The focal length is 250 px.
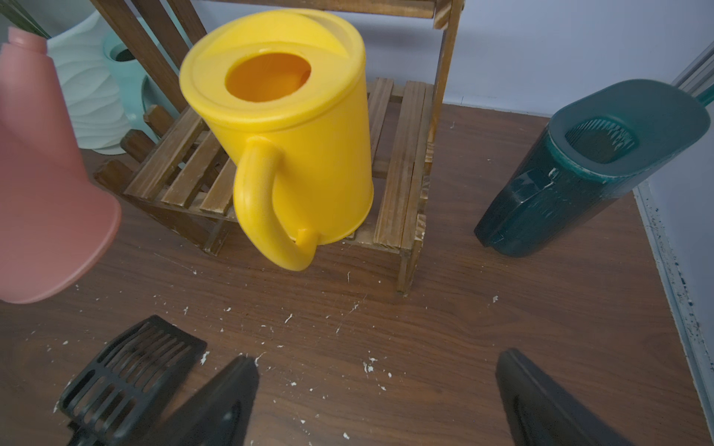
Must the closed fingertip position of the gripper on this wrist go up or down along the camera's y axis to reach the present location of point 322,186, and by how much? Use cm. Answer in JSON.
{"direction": "up", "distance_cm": 7.2}

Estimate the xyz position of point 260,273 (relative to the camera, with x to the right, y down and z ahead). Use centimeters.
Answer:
(-15.6, 6.7, 36.0)

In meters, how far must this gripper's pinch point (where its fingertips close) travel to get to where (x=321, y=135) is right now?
0.101

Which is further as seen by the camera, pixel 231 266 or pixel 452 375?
pixel 231 266

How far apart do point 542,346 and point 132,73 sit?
610 mm

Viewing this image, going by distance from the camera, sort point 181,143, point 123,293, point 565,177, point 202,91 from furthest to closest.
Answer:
point 123,293 > point 181,143 > point 565,177 > point 202,91

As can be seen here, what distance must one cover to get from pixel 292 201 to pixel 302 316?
0.222 meters

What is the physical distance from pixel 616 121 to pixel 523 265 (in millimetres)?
185

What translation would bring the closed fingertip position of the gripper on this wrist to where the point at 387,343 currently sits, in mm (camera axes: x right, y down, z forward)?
(22, 87, 215)

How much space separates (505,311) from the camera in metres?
0.320

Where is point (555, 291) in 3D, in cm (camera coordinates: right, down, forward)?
(24.3, 8.2, 32.7)

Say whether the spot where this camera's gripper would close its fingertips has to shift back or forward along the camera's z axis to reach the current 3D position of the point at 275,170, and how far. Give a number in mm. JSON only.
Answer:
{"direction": "forward", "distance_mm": 26}

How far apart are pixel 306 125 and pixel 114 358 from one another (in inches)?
14.49

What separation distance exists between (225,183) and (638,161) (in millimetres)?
361

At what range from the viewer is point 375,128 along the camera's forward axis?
0.258m

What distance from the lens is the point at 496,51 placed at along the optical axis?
17.18 inches

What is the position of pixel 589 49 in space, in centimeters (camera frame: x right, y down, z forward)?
(35.4, -26.4, 40.2)

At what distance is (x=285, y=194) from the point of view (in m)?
0.147

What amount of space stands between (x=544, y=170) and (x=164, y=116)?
399 mm

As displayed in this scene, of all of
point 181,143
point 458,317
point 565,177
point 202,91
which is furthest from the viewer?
point 458,317

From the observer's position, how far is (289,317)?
33.1cm

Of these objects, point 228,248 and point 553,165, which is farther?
point 228,248

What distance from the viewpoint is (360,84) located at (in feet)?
0.427

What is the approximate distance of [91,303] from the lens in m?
0.355

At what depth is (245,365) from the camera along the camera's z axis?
8.8 centimetres

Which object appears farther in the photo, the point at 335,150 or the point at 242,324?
the point at 242,324

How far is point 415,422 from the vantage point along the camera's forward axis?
0.270m
